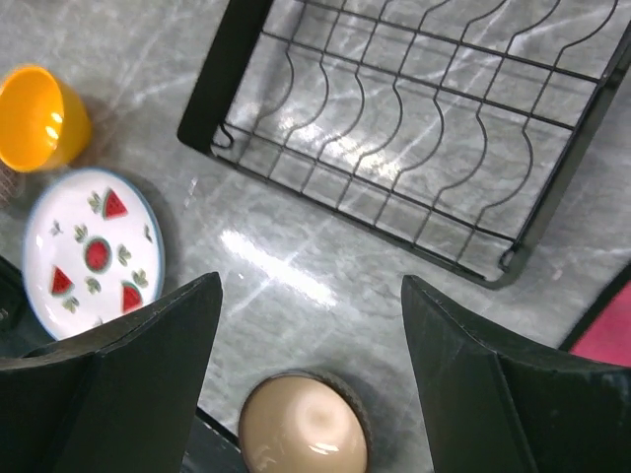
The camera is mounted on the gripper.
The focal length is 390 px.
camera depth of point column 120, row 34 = 441 mm
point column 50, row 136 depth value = 449 mm
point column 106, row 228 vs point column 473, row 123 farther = point column 106, row 228
